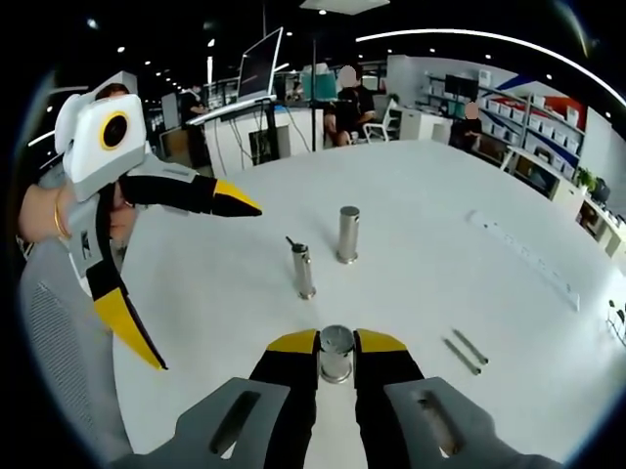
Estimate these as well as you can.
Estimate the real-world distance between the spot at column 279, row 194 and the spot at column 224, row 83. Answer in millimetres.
roughly 4721mm
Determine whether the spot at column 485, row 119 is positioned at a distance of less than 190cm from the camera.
no
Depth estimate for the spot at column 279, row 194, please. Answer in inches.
Around 14.6in.
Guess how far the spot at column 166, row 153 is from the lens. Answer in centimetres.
The camera is 304.8cm from the spot at column 166, row 153.
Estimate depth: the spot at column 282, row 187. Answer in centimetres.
Close to 39.5cm.
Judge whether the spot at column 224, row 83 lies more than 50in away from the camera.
yes
